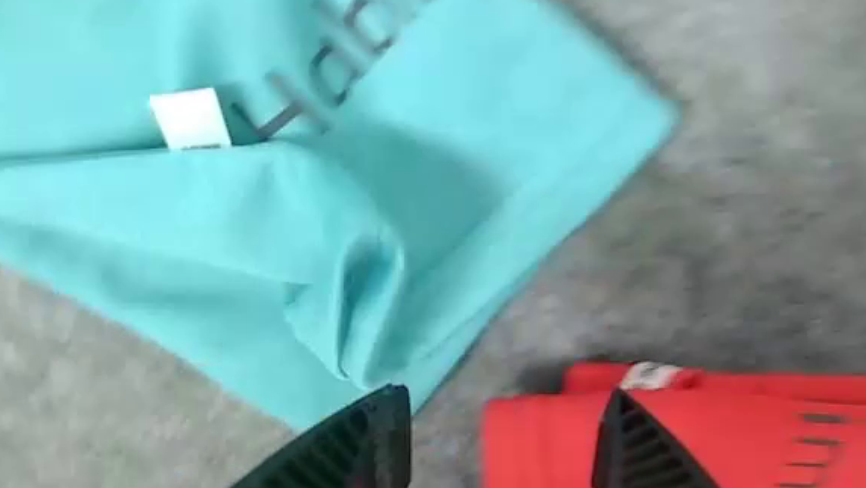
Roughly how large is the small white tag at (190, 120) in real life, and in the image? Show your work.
Real size ≈ 1.6 cm
Endpoints: (159, 124), (223, 116)
Size in pixels = √((223 − 159)² + (124 − 116)²) = 64 px
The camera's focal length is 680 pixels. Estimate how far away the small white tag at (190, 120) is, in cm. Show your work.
Depth = focal length × real size / size in pixels = 680 × 1.6 / 64 = 17.0 cm
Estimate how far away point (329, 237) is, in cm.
17.2
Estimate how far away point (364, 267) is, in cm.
17.5
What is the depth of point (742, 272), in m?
0.20
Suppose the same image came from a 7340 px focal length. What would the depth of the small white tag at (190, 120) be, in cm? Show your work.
Depth = focal length × real size / size in pixels = 7340 × 1.6 / 64 = 183.5 cm
